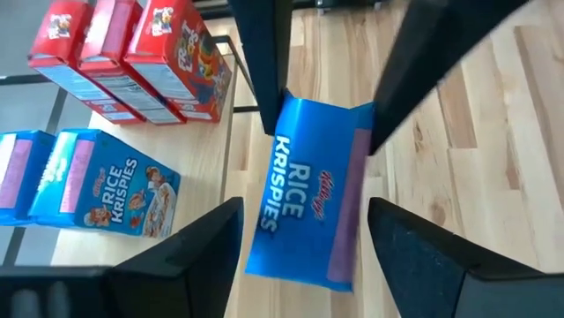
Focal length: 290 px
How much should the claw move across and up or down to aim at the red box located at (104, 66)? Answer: left 0.165 m, up 0.049 m
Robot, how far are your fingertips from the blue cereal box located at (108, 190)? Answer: approximately 0.193 m
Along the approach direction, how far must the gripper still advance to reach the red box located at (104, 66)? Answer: approximately 0.159 m
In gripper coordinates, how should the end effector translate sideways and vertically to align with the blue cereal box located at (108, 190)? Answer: left 0.152 m, down 0.045 m
